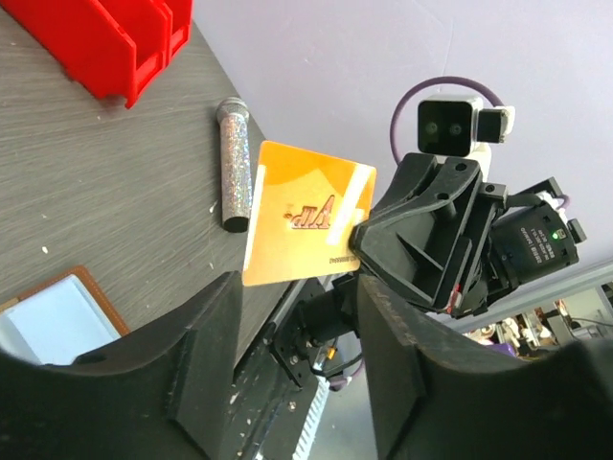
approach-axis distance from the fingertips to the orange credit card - 42 millimetres
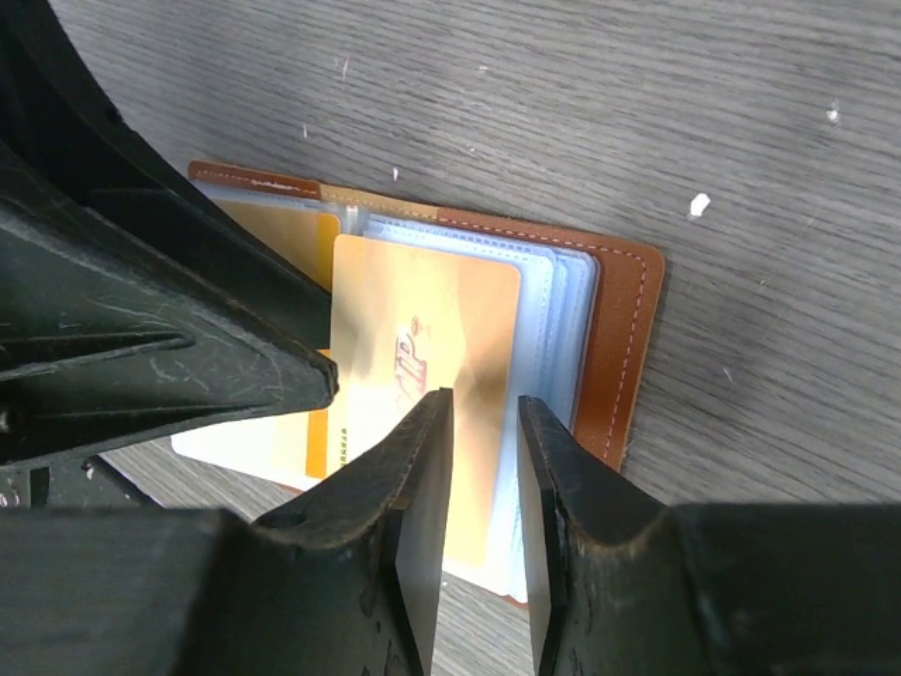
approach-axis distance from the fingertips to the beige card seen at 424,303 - 24 millimetres
